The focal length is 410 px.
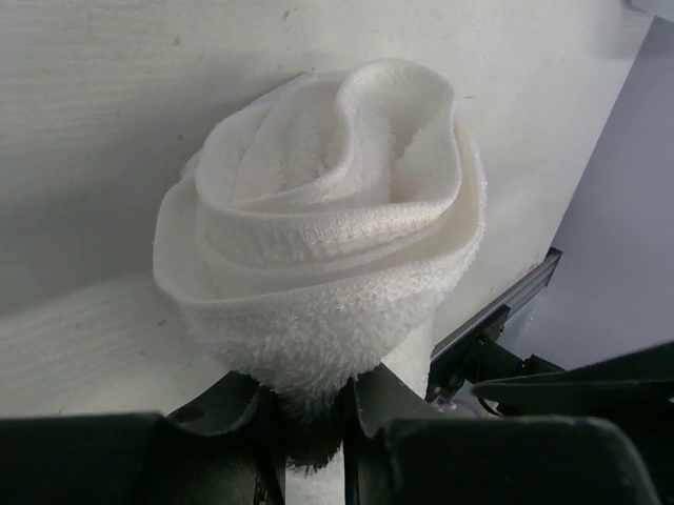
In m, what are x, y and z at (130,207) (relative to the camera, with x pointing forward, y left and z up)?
(0.142, 0.074, 0.017)

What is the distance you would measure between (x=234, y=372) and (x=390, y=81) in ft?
0.322

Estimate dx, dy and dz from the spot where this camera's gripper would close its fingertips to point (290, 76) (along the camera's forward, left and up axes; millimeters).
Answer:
(14, 13, 96)

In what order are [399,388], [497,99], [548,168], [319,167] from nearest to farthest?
[399,388] < [319,167] < [497,99] < [548,168]

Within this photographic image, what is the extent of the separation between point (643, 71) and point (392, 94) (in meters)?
0.614

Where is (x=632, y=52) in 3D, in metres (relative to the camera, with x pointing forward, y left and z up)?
(0.486, -0.345, 0.244)

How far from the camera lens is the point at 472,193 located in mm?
107

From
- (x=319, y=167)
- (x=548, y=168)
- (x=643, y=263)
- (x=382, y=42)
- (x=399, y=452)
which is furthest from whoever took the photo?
(x=643, y=263)

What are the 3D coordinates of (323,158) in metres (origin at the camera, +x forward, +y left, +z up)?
(0.113, 0.006, 0.027)

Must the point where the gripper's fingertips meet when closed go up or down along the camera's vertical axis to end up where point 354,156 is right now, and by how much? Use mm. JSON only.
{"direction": "up", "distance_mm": 52}

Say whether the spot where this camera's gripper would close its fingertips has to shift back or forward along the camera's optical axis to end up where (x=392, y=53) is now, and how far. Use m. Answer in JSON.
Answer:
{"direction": "forward", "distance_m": 0.049}

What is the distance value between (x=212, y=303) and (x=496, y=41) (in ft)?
0.850

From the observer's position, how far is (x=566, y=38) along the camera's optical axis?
33.3 centimetres

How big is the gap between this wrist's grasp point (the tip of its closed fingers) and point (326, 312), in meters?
0.065

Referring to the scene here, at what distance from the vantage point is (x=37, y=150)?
115 millimetres

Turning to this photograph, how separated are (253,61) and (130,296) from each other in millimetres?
100

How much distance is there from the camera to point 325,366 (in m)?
0.088

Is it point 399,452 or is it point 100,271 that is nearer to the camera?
point 399,452

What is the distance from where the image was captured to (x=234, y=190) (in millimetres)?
107

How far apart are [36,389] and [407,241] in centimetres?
14.7

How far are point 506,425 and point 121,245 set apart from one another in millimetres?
147

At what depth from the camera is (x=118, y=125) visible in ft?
0.416

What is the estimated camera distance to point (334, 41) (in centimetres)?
17.0

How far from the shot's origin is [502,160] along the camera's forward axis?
0.353 meters

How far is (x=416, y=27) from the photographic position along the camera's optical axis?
201 millimetres

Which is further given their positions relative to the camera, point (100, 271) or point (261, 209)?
point (100, 271)

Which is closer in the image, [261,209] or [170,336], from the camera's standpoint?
[261,209]
